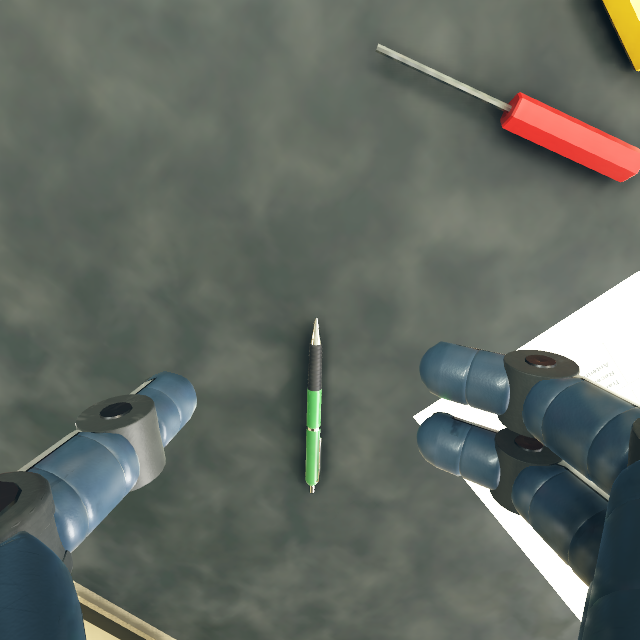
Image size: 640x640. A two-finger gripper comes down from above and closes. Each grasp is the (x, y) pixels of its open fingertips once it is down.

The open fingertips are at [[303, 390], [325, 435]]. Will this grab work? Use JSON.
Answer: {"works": false, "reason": "too_narrow"}

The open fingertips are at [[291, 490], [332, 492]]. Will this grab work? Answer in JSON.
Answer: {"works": false, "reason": "off_balance"}

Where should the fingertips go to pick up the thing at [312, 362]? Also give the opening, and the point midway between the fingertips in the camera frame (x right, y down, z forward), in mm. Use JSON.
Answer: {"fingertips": [[292, 409], [336, 411]], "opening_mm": 32, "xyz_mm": [-4, 66, 288]}

